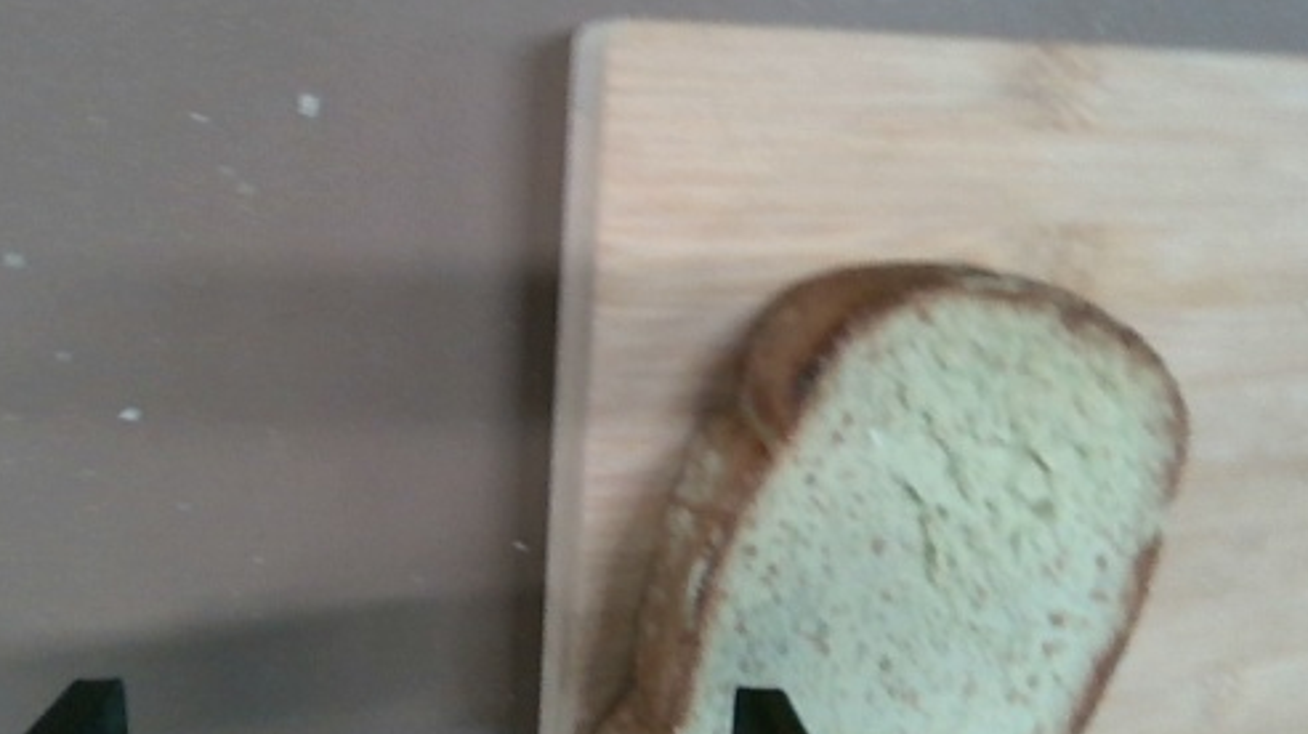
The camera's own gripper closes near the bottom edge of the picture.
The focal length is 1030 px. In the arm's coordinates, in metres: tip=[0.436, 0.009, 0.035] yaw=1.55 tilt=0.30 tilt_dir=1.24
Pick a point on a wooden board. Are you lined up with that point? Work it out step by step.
Wooden board: pixel (745, 160)
Where the gripper would land: (388, 597)
Gap right in the picture ~ 0.067 m
Gap up in the picture ~ 0.084 m
Picture right, in the arm's axes = (cos(yaw), sin(yaw)) = (cos(1.55), sin(1.55)) = (0.021, 1.000)
Picture up, in the arm's axes = (-sin(yaw), cos(yaw)) = (-1.000, 0.021)
Move = gap right * picture right + gap up * picture up = 0.067 * (0.021, 1.000) + 0.084 * (-1.000, 0.021) = (-0.083, 0.069) m
Target = tip + move = (0.436, 0.009) + (-0.083, 0.069) = (0.353, 0.078) m
Length of the move = sqrt((-0.083)**2 + 0.069**2) = 0.108 m
Lined up (within 0.02 m)? 0.108 >= 0.02, so no
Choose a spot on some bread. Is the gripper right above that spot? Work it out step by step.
Bread: pixel (910, 533)
Where the gripper would land: (388, 597)
Gap right in the picture ~ 0.097 m
Gap up in the picture ~ 0.013 m
Picture right, in the arm's axes = (cos(yaw), sin(yaw)) = (cos(1.55), sin(1.55)) = (0.021, 1.000)
Picture up, in the arm's axes = (-sin(yaw), cos(yaw)) = (-1.000, 0.021)
Move = gap right * picture right + gap up * picture up = 0.097 * (0.021, 1.000) + 0.013 * (-1.000, 0.021) = (-0.011, 0.097) m
Target = tip + move = (0.436, 0.009) + (-0.011, 0.097) = (0.425, 0.106) m
Length of the move = sqrt((-0.011)**2 + 0.097**2) = 0.098 m
Lined up (within 0.02 m)? 0.098 >= 0.02, so no
